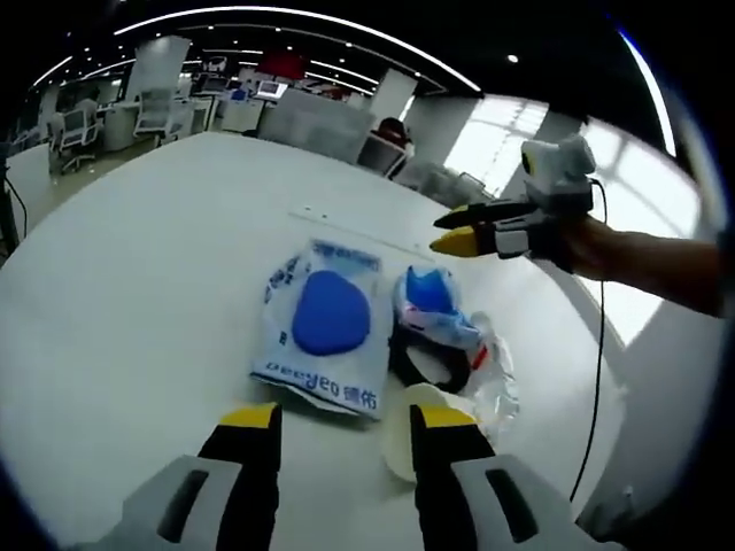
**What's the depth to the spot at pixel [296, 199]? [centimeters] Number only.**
44

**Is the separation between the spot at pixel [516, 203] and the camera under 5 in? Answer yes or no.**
No.

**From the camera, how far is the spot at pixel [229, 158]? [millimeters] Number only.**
500

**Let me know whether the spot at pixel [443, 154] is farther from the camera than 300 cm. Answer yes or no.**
Yes.

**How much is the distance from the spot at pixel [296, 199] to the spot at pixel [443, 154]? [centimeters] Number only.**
471

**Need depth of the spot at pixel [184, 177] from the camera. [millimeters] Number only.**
356

